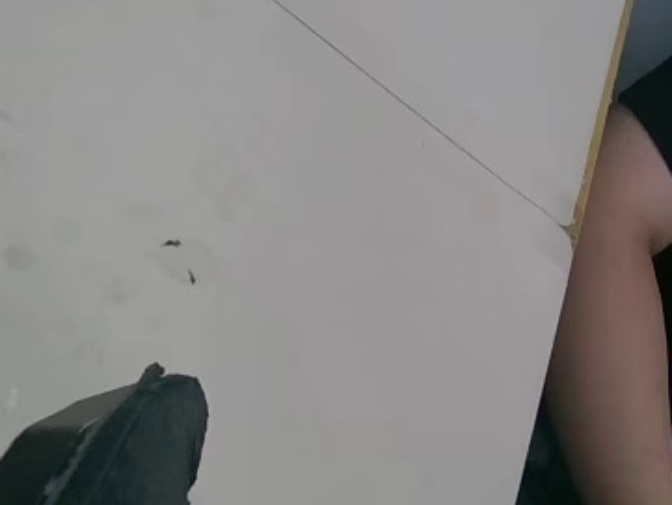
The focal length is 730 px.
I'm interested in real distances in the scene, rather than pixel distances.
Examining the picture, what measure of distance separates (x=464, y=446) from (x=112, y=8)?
0.603 feet

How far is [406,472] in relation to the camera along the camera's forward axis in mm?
221

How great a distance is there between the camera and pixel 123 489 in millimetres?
73

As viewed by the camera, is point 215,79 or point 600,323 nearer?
point 215,79

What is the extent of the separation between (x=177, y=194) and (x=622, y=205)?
10.73 inches

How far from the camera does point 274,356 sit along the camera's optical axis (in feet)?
0.714

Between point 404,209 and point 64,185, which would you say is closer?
point 64,185

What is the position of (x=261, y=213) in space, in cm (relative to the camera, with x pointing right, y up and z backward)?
(-2.4, 1.2, -24.1)

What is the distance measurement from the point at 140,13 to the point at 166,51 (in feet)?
0.051

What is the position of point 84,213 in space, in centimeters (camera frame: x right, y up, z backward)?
(-6.9, 1.0, -21.2)

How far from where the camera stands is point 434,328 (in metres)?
0.254

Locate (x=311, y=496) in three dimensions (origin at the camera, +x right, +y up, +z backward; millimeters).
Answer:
(-7, -68, -201)

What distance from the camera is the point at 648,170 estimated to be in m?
0.405

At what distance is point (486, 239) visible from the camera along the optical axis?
0.291 metres

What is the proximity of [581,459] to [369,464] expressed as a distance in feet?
0.756

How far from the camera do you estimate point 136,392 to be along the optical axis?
8.2 centimetres

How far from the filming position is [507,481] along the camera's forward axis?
238 millimetres

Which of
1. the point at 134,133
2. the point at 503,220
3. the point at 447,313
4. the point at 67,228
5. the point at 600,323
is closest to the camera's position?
the point at 67,228

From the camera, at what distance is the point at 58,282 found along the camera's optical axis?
0.199m

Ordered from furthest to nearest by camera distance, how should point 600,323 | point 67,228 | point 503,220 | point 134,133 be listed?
point 600,323
point 503,220
point 134,133
point 67,228

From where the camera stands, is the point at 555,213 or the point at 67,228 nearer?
the point at 67,228

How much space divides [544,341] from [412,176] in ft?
0.272

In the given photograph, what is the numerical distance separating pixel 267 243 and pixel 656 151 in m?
0.272
